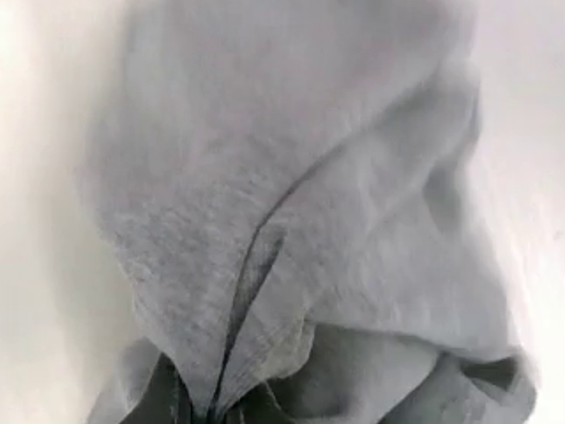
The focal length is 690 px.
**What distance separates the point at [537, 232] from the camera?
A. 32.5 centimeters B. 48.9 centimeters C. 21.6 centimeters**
A

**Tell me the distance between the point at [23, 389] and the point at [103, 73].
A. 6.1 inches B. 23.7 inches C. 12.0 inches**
A

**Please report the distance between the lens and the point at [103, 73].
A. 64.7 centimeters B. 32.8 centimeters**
B

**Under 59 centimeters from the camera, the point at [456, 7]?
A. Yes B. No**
A

